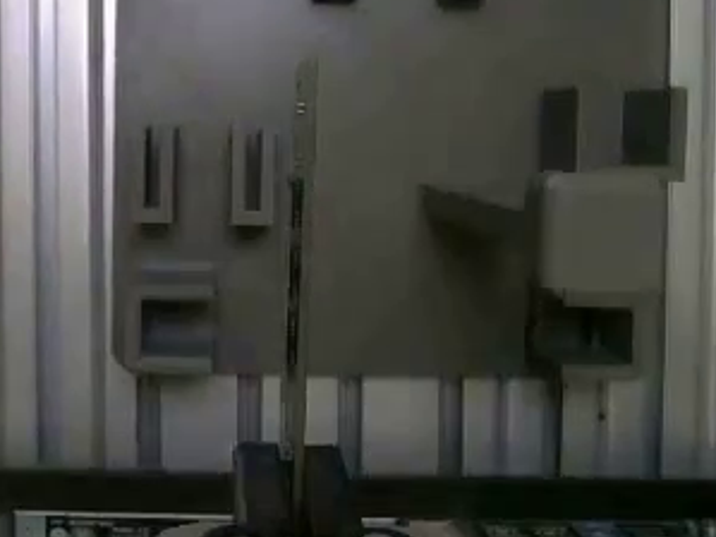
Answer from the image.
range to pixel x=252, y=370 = 37 centimetres.
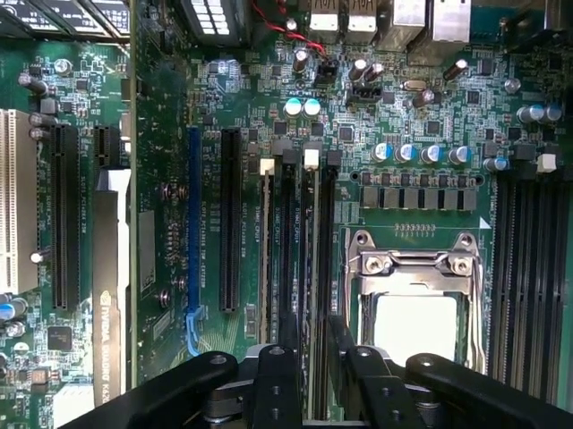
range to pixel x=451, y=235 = 18 centimetres.
